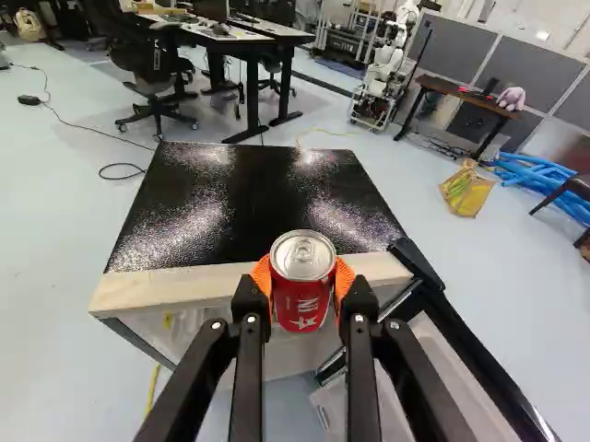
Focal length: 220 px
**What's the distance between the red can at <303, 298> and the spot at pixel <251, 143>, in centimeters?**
217.5cm.

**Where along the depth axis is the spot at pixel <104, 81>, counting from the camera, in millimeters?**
2485mm.

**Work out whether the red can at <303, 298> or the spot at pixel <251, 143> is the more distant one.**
The spot at pixel <251, 143>.

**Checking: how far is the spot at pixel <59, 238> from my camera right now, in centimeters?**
111.0cm.

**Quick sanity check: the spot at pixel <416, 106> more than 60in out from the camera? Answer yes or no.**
Yes.

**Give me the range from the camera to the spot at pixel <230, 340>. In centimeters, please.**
11.9cm.

